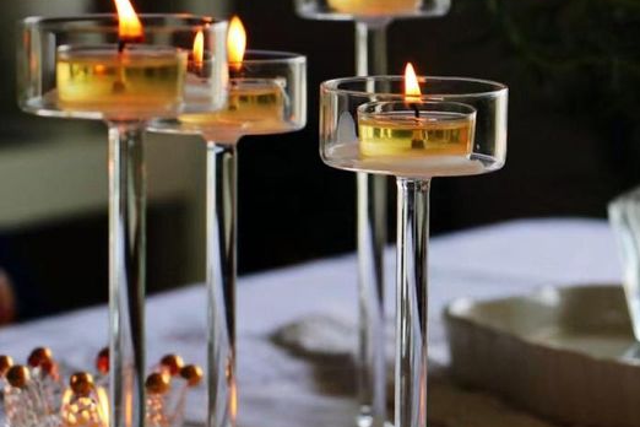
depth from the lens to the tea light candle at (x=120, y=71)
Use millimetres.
756 millimetres.
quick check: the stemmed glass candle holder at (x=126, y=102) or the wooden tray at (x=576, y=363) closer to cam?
The stemmed glass candle holder.
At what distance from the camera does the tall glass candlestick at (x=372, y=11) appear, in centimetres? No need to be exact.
104 centimetres.
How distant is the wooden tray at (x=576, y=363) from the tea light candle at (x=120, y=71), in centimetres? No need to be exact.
32 centimetres.
